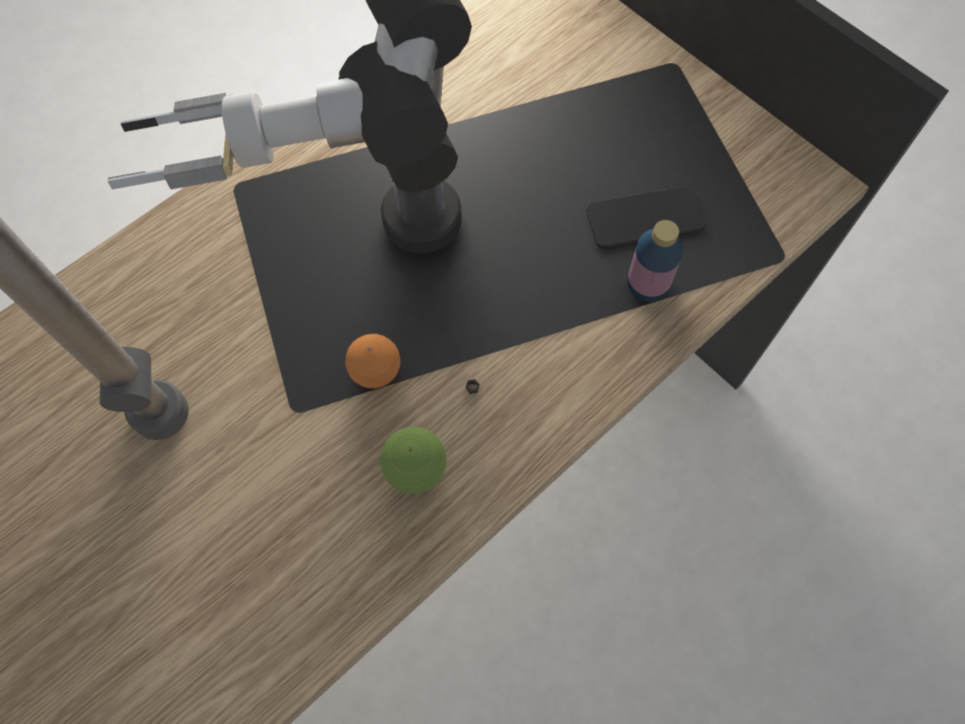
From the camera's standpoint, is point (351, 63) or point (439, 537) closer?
point (351, 63)

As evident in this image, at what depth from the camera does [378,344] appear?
3.395 feet

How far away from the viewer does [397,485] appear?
979mm

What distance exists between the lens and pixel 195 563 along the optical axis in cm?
99.1

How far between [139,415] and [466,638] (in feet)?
2.949

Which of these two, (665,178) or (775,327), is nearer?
(665,178)

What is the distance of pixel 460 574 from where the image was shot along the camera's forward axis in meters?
1.719

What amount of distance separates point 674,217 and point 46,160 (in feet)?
5.661

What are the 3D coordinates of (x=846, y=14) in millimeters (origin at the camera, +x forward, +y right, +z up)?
(2321, 1004, 957)

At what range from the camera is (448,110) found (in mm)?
1258

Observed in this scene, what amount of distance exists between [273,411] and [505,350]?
306 millimetres

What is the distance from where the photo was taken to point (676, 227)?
1018 mm

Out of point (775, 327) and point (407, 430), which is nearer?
point (407, 430)

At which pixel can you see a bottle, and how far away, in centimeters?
(655, 262), 103.9 centimeters

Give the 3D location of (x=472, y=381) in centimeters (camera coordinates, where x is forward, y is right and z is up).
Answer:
(107.1, -1.3, -2.5)

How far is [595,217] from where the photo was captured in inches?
45.98

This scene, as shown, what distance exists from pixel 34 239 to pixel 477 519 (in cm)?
158.9

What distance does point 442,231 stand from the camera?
1.130m
